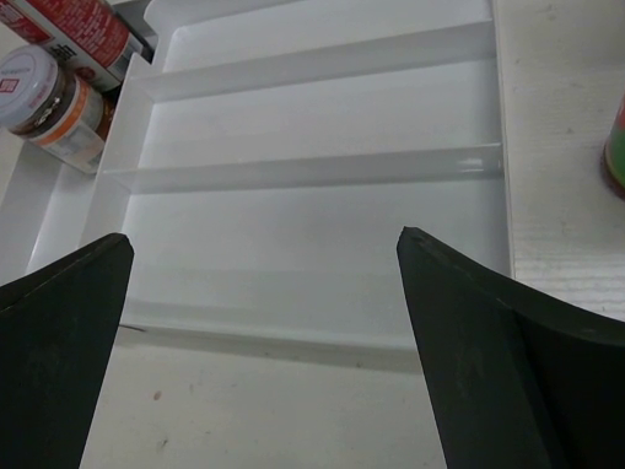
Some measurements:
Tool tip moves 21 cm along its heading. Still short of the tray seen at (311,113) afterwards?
no

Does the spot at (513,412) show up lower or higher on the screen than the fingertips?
lower

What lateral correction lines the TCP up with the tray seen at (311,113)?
right by 28 mm

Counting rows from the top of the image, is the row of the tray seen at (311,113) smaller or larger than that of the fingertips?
smaller

